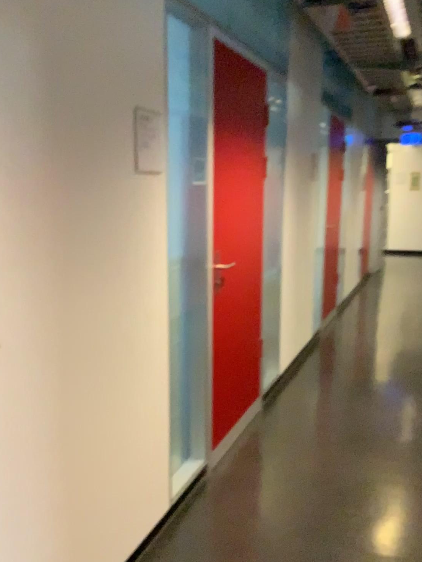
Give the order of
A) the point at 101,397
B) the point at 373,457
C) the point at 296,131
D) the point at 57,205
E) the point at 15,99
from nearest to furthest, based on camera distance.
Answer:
the point at 15,99, the point at 57,205, the point at 101,397, the point at 373,457, the point at 296,131

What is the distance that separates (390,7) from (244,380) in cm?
195

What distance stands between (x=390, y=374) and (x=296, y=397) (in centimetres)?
90

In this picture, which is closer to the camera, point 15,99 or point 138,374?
point 15,99

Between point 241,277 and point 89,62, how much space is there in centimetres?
153

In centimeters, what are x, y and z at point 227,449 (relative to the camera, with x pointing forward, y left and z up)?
(336, -9, -92)

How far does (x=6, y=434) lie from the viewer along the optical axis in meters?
1.58

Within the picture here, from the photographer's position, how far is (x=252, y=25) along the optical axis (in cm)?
414

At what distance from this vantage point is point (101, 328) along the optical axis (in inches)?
77.1

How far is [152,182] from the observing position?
7.45 feet

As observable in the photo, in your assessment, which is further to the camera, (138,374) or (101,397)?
(138,374)

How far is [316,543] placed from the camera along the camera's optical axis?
248 cm

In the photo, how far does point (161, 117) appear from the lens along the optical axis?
2.35m

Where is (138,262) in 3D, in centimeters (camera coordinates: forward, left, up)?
(222, 26, 6)

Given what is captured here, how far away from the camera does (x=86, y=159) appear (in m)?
1.85

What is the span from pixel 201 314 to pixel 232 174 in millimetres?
721

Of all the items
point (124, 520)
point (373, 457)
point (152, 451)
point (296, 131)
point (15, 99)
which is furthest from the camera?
point (296, 131)

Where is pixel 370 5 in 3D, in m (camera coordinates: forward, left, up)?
(2.97, -0.75, 1.31)

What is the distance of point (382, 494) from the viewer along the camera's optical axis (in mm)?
2882

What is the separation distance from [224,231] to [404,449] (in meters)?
1.59

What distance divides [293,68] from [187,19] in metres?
1.12

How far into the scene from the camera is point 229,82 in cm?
319
